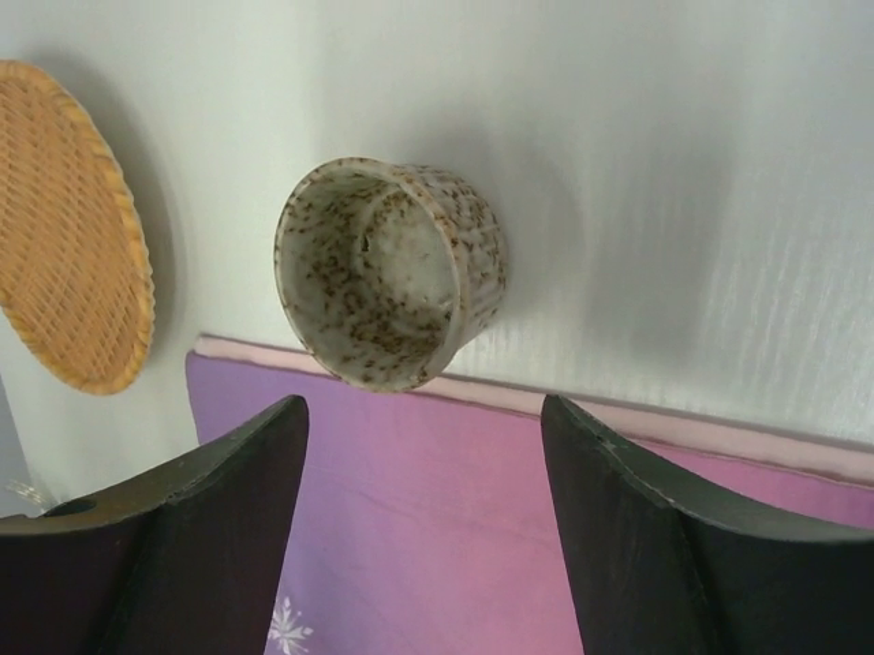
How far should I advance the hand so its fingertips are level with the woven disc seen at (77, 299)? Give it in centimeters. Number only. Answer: 13.0
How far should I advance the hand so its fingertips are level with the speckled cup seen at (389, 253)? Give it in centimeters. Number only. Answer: 6.4
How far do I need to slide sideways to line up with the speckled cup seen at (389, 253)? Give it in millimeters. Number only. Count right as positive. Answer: -13
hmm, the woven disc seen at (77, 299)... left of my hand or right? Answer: left
